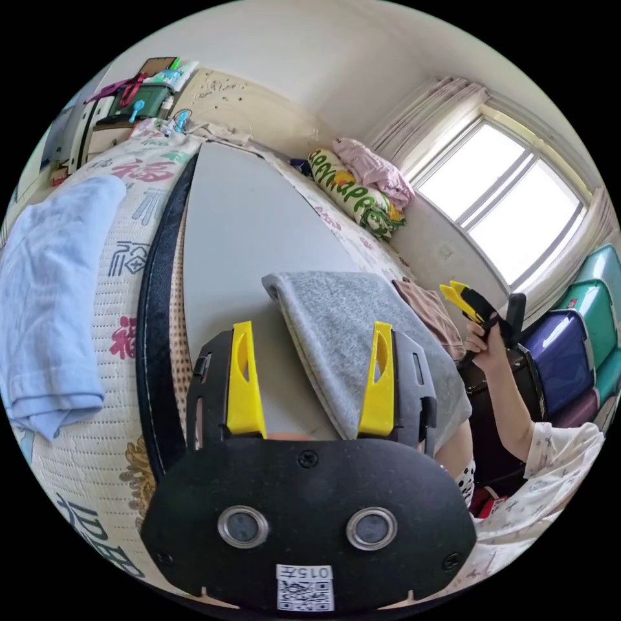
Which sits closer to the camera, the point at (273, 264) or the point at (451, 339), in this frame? point at (273, 264)
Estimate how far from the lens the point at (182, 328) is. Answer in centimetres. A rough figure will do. 18
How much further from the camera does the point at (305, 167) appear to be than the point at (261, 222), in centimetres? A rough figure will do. 109
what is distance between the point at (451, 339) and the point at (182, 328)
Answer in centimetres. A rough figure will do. 97
